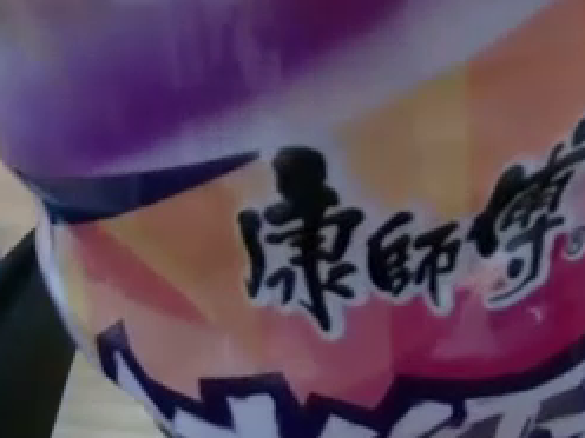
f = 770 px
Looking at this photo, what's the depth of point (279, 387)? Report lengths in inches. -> Around 2.1 inches.
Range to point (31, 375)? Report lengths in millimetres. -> Close to 96 millimetres.
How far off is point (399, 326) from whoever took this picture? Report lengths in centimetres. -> Looks like 5.2 centimetres.
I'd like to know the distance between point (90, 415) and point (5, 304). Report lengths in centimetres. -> approx 15.4 centimetres
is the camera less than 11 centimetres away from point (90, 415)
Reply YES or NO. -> NO.
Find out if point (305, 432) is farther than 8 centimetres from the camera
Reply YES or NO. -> NO.
